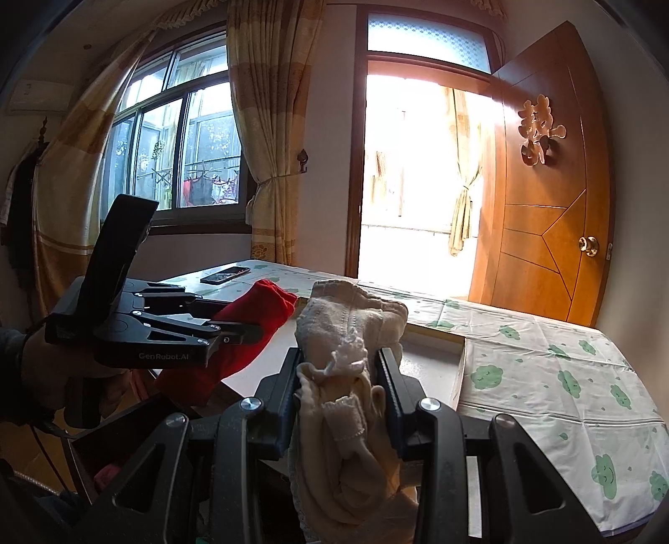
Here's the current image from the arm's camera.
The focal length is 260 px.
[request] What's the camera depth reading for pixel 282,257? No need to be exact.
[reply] 121 centimetres.
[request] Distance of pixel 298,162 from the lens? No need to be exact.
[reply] 115 centimetres.
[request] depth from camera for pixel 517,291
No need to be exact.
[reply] 92 centimetres.
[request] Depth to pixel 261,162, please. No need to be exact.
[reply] 109 centimetres.
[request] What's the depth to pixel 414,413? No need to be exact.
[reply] 7 centimetres.
